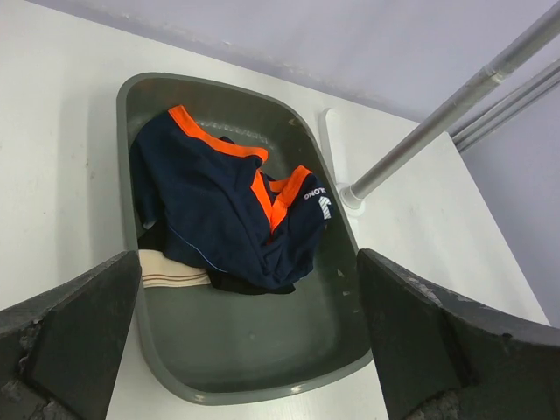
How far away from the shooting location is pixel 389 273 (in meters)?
0.117

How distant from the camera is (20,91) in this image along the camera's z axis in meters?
0.383

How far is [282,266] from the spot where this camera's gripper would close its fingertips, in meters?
0.257

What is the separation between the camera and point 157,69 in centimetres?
51.0

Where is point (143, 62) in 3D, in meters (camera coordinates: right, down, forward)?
(-0.186, -0.202, 0.504)

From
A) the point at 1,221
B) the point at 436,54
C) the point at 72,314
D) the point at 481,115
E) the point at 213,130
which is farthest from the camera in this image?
the point at 481,115

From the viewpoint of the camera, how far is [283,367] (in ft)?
1.260

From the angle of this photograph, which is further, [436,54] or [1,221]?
[436,54]

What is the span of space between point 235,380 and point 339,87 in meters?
0.560

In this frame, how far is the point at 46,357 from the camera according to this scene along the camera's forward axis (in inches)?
3.07

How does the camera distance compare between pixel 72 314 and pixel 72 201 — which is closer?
pixel 72 314

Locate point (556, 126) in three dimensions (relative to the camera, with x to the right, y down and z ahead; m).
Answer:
(0.545, -0.165, 0.785)

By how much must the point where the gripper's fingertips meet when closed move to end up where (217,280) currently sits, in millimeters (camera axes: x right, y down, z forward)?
(-48, 49, 213)

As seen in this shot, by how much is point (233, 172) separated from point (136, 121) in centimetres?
13.7

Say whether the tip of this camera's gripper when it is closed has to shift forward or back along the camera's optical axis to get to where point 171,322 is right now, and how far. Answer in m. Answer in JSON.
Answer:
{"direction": "forward", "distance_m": 0.196}

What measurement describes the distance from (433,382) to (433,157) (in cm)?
78.7

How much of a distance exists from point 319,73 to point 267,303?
44.6 centimetres

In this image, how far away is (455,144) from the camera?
0.938 meters

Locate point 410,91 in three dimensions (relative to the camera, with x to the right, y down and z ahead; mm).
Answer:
(260, -237, 776)

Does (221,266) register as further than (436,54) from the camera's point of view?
No

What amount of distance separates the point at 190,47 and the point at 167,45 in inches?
1.42

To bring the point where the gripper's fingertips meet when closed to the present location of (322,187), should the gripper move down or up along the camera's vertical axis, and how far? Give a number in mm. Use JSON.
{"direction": "up", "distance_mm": 45}

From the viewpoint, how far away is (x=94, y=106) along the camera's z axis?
0.424 metres

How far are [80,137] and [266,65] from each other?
350 millimetres

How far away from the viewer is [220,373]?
0.346m

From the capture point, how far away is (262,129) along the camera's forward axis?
0.527m

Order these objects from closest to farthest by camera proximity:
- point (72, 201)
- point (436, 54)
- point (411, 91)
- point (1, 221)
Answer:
point (1, 221) → point (72, 201) → point (436, 54) → point (411, 91)
